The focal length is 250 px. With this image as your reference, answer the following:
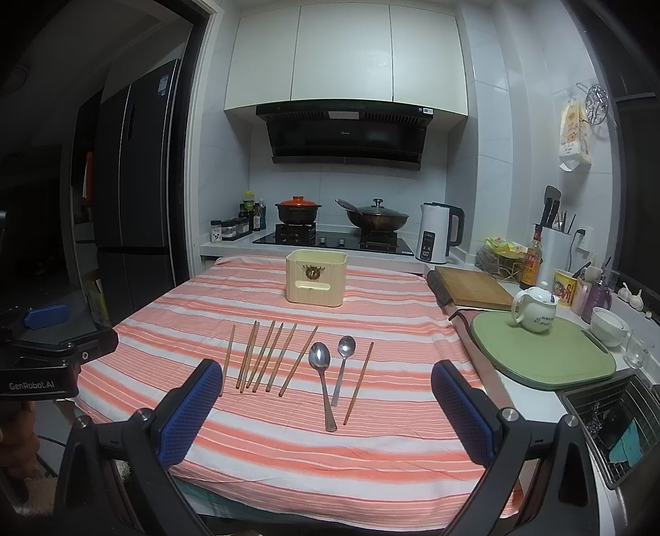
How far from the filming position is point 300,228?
130.7 centimetres

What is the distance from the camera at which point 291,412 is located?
1.128 ft

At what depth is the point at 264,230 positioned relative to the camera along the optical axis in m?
1.55

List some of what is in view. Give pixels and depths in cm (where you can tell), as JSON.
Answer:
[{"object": "wooden cutting board", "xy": [474, 286], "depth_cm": 67.0}, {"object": "white teapot", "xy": [533, 309], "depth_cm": 40.4}, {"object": "green mat", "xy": [540, 351]}, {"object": "cream utensil holder box", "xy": [315, 278], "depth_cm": 67.5}, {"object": "kettle", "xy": [437, 237], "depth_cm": 92.7}, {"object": "sink rack", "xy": [614, 425]}]

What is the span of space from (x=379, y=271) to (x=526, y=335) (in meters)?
0.64

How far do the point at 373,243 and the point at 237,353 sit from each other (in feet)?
3.00

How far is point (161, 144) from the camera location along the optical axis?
0.90 meters

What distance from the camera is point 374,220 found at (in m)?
1.13

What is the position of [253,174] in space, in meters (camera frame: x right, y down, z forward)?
(-0.478, -0.734, 1.518)

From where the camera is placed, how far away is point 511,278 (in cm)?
79.7

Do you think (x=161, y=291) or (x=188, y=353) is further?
(x=161, y=291)

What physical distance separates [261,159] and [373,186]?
0.75 m

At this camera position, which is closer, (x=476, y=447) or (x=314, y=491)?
(x=476, y=447)

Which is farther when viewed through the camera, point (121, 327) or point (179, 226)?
point (179, 226)

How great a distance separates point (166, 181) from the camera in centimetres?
96.8

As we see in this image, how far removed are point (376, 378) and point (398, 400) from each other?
0.209ft

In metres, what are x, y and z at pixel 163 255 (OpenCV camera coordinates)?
(-0.821, -0.150, 1.090)

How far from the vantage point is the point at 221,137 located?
110.3 centimetres
